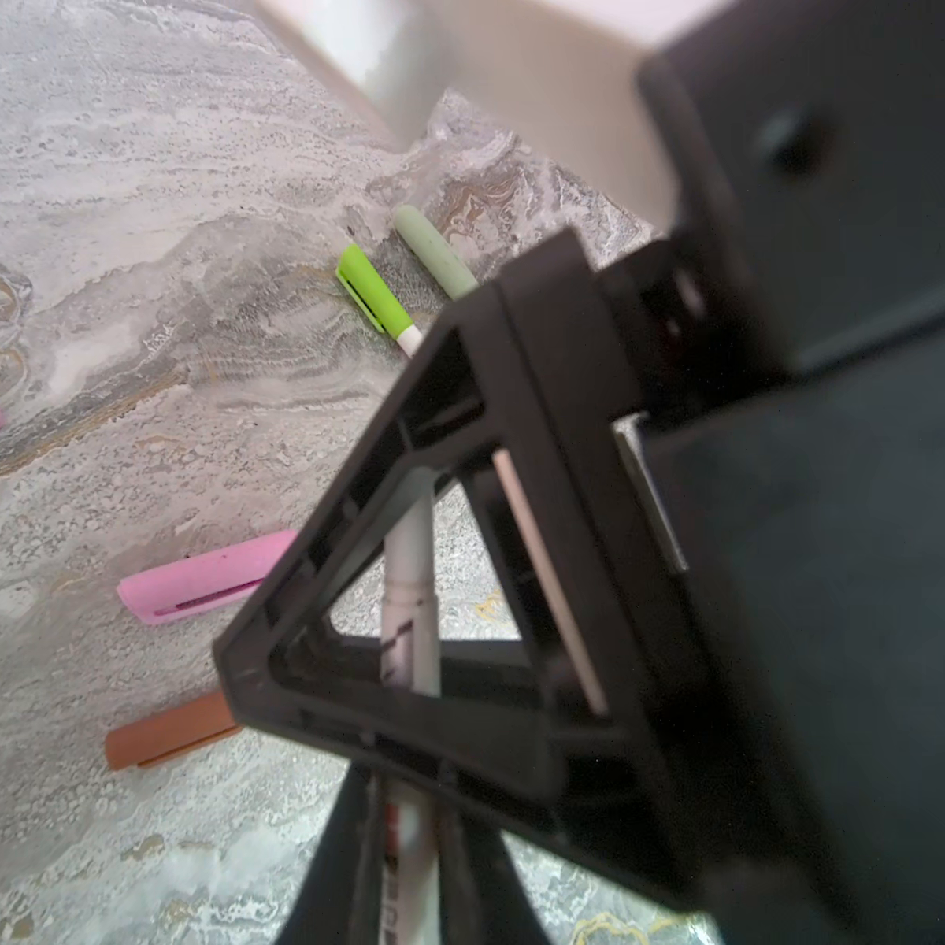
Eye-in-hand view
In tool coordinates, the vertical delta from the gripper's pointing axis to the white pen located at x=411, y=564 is 3 cm up.
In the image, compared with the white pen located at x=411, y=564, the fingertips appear lower.
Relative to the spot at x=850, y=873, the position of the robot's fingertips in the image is higher.
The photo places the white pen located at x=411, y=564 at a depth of 9 cm.
